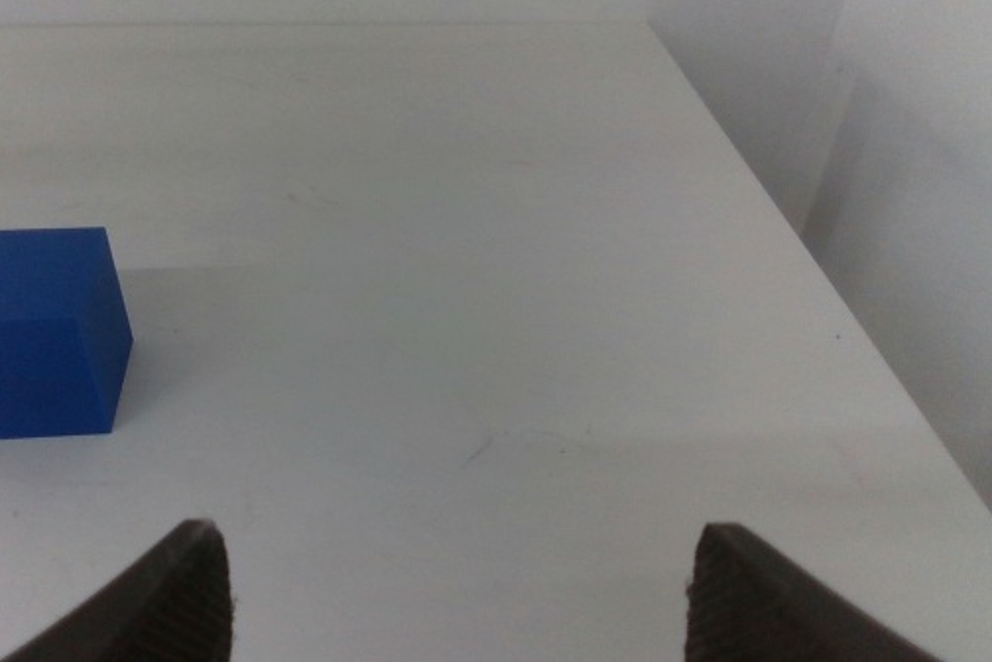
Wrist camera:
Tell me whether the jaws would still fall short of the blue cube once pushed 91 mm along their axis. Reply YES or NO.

YES

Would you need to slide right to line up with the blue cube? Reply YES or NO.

NO

